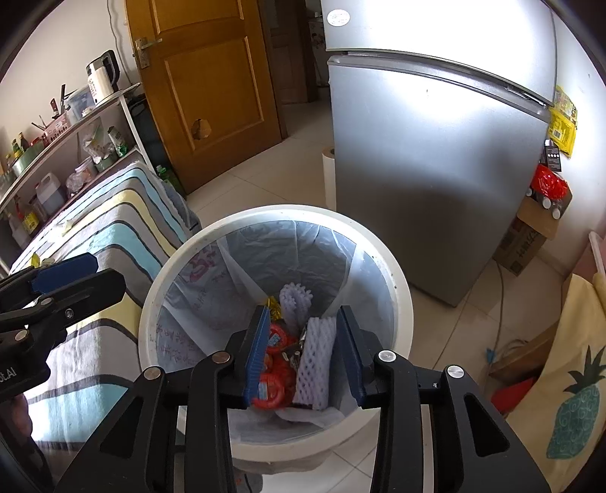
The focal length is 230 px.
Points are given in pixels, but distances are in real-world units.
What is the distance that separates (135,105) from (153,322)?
1.44m

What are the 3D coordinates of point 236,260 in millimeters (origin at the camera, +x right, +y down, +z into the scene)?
(-80, 7, 280)

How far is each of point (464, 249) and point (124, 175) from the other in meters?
0.74

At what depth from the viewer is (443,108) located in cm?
29.2

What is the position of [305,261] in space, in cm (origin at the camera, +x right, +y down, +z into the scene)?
(0.5, 0.8, 29.2)

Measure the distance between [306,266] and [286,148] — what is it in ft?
4.42

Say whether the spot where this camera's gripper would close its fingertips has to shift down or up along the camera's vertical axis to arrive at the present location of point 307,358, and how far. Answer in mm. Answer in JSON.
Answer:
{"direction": "down", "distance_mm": 80}

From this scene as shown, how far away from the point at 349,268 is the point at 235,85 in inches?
53.09

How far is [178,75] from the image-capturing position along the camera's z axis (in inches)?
31.06

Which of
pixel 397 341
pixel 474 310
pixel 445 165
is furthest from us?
pixel 474 310

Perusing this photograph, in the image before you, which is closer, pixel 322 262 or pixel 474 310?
pixel 322 262

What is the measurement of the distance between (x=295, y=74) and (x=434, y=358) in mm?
2840

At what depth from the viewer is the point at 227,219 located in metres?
0.25

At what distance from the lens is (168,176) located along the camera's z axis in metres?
1.05

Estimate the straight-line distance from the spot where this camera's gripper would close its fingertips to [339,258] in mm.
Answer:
136

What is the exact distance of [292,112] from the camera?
2065mm

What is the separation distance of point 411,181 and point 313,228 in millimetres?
328

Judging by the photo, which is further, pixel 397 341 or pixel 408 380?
pixel 397 341

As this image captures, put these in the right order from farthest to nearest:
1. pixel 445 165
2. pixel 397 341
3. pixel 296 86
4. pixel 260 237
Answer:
pixel 296 86 > pixel 445 165 > pixel 260 237 > pixel 397 341

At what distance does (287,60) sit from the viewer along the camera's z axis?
1.95 metres

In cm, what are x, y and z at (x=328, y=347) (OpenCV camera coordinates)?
(3.0, 10.2, 24.6)

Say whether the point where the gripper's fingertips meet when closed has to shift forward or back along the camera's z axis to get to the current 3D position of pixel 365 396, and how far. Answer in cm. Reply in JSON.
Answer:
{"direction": "back", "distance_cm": 6.4}

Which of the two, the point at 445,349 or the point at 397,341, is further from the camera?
the point at 445,349

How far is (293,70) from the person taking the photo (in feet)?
6.69

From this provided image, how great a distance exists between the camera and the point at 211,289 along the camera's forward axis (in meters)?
0.27

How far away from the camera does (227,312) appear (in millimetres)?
296

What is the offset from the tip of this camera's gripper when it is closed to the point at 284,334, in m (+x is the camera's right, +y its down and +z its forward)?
(-0.024, 0.070, 0.173)
